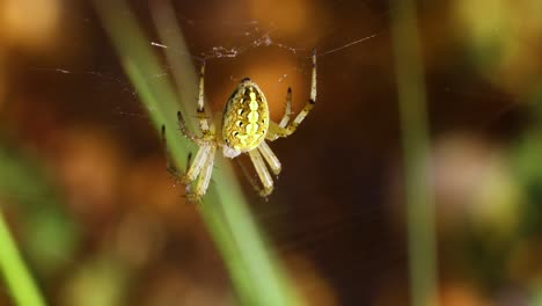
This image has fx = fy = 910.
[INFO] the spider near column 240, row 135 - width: 2.1 centimeters.
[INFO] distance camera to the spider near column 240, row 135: 11.2 centimeters.
